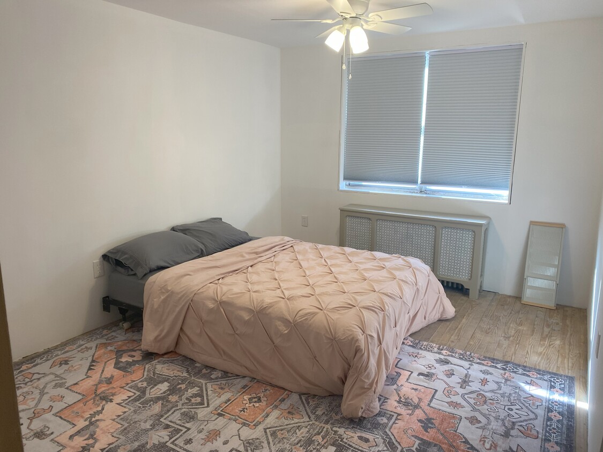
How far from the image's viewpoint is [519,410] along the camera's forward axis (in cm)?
246

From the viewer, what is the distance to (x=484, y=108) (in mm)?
4145

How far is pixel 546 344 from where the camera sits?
3.22 meters

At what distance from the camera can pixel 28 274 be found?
2.90 m

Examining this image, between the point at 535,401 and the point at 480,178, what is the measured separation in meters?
2.32

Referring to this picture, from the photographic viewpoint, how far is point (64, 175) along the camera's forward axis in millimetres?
3045

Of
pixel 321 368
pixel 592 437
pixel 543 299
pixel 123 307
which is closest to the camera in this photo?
pixel 592 437

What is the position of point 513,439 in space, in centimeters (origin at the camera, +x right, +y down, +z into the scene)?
(106, 107, 222)

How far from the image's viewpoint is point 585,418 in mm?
2396

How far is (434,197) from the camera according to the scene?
4.46 m

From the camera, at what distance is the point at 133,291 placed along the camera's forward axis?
321cm

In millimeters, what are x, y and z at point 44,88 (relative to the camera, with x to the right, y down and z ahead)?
(-1664, -889, 2871)

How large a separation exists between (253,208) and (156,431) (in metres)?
3.01

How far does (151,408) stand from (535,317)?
10.0ft

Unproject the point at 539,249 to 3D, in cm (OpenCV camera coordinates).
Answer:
(211, 21, 394)

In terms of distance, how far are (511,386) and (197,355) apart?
6.46 ft

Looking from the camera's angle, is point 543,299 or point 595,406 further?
point 543,299

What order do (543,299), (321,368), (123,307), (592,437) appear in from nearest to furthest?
(592,437)
(321,368)
(123,307)
(543,299)

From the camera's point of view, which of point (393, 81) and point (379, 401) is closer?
point (379, 401)

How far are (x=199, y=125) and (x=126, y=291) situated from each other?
1.70 metres

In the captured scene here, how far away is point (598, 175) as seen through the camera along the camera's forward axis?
3.68 metres

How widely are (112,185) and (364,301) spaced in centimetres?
209
